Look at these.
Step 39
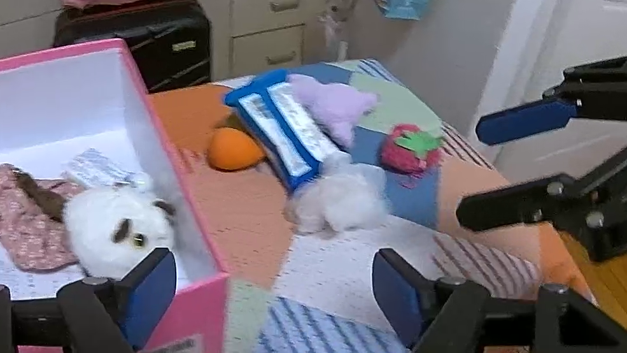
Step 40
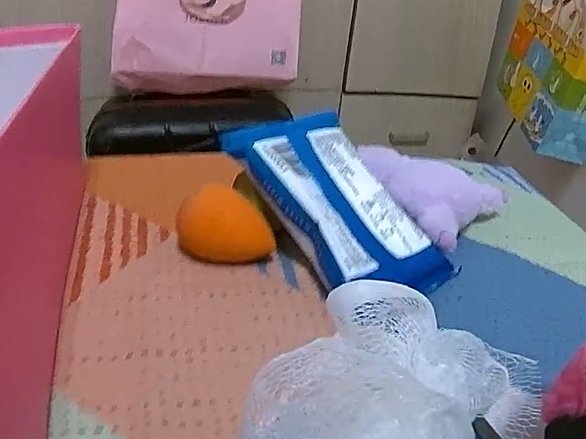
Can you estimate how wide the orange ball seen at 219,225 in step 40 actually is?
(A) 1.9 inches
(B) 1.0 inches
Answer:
(A)
